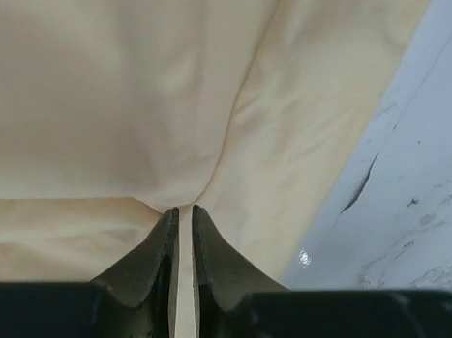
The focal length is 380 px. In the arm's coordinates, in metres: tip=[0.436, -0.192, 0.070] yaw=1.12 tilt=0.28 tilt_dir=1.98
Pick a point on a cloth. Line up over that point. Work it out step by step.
Cloth: pixel (76, 86)
Going straight down, the gripper lands at: (169, 156)
Offset right in the image ≈ -0.036 m
Offset up in the image ≈ 0.039 m
Image right, in the arm's axes = (cos(yaw), sin(yaw)) = (cos(1.12), sin(1.12)) = (0.436, 0.900)
Image up, in the arm's axes = (-sin(yaw), cos(yaw)) = (-0.900, 0.436)
Move = offset right * image right + offset up * image up = -0.036 * (0.436, 0.900) + 0.039 * (-0.900, 0.436) = (-0.051, -0.015) m
Goal = tip + move = (0.436, -0.192) + (-0.051, -0.015) = (0.385, -0.207) m
Length of the move = sqrt((-0.051)^2 + (-0.015)^2) = 0.053 m
Lined up to begin with (within 0.02 m)? 0.053 >= 0.02, so no
